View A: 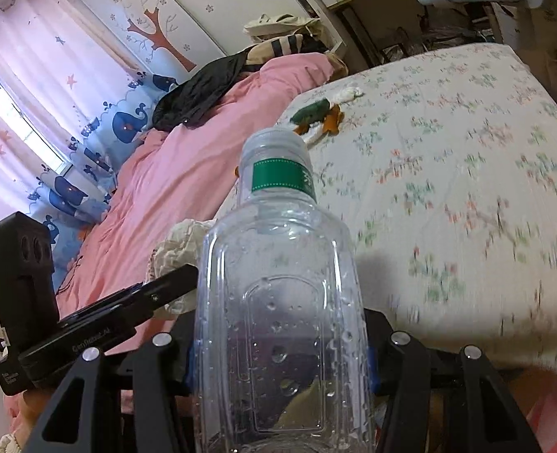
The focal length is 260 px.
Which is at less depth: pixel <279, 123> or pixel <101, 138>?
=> pixel <279, 123>
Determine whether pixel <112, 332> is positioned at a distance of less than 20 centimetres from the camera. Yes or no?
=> yes
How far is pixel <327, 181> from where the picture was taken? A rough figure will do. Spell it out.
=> twenty-nine centimetres
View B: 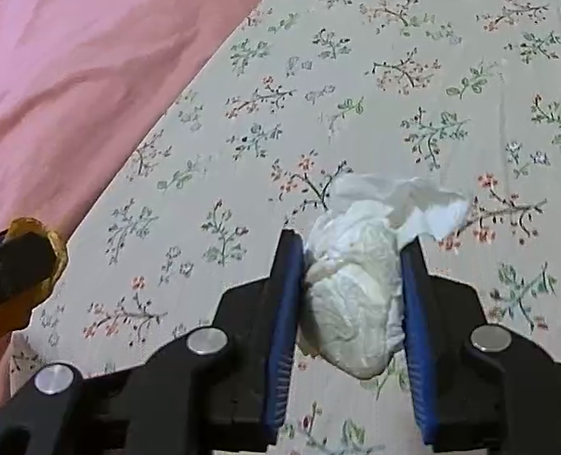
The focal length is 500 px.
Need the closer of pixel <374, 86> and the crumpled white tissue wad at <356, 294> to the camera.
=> the crumpled white tissue wad at <356, 294>
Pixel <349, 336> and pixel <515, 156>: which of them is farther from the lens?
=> pixel <515, 156>
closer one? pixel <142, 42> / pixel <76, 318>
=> pixel <76, 318>
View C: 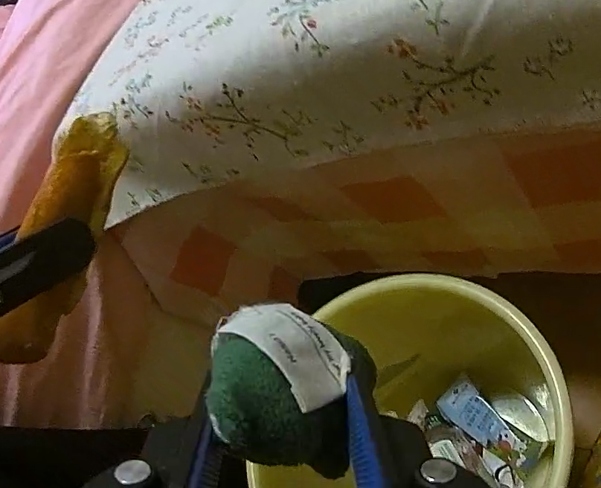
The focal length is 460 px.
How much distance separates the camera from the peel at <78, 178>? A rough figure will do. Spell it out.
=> fourteen centimetres
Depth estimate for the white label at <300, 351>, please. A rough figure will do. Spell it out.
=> twelve centimetres
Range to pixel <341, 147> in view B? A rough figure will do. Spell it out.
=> thirty-one centimetres
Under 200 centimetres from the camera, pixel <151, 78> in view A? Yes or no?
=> yes
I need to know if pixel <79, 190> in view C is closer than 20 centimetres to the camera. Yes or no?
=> yes
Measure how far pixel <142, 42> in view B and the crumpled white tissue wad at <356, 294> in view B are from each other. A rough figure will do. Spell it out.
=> forty-three centimetres
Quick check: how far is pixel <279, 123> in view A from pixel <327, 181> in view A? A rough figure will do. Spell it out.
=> twenty-eight centimetres
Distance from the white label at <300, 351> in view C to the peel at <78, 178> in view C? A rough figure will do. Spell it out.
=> nine centimetres
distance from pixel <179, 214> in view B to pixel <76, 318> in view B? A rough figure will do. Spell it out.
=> ten centimetres
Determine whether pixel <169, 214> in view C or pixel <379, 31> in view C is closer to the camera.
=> pixel <379, 31> in view C
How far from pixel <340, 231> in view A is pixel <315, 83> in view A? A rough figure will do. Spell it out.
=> sixty-eight centimetres
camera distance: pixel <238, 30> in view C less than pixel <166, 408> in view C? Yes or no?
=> yes
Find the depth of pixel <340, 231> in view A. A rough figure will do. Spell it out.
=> ten centimetres
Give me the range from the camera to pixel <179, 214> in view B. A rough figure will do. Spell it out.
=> thirty-three centimetres
